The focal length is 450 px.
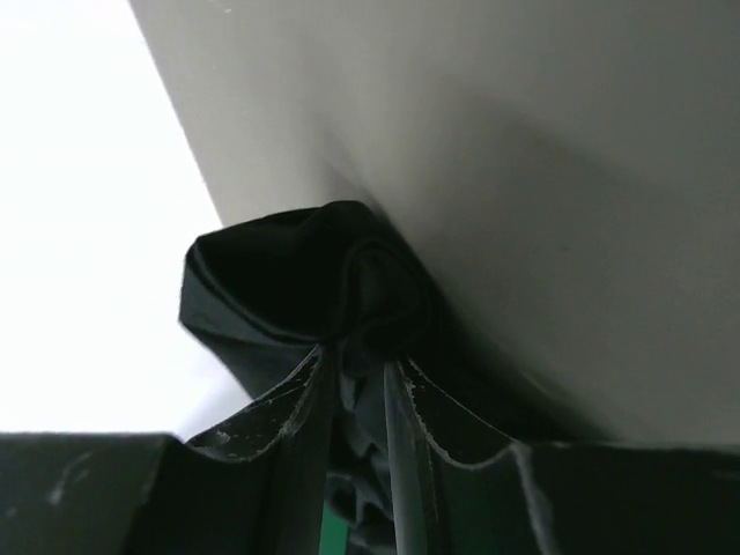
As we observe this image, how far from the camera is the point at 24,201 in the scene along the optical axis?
353 millimetres

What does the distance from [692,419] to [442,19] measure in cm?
8.1

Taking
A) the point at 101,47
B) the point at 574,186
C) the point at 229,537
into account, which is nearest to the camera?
the point at 229,537

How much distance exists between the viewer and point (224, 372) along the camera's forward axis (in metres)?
0.703

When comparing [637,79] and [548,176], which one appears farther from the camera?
[548,176]

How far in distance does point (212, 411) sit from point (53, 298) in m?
0.392

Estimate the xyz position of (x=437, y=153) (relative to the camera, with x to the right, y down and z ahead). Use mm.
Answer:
(15, -28, 98)

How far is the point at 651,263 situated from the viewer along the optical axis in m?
0.068

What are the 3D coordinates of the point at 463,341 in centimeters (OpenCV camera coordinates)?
(2.9, 1.9, 13.9)

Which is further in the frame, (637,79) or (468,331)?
(468,331)

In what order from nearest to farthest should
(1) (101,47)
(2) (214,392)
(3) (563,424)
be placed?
(3) (563,424) → (1) (101,47) → (2) (214,392)

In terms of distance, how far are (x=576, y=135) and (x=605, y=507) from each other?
0.179ft

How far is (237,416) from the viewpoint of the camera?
8.2cm

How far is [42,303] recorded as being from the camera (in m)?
0.423

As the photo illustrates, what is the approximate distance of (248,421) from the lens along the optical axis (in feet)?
0.257

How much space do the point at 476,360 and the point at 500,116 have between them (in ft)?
0.262

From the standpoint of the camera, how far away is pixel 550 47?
63mm

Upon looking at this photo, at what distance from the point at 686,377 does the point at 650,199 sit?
0.106 ft

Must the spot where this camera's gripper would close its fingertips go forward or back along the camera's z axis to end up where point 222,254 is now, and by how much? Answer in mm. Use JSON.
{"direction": "back", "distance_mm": 20}

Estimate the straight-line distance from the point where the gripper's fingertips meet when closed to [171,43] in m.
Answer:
0.208

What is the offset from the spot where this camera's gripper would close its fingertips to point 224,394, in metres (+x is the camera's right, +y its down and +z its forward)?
(-0.238, 0.169, 0.602)

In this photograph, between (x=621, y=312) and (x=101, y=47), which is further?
(x=101, y=47)

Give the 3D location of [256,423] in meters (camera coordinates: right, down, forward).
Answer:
(-0.020, 0.024, 0.078)

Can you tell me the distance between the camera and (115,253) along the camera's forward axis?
0.435m

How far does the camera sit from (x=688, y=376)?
74mm

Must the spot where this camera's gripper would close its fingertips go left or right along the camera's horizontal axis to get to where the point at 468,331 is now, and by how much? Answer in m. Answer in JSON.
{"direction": "right", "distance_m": 0.032}

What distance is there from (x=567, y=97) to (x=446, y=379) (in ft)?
0.293
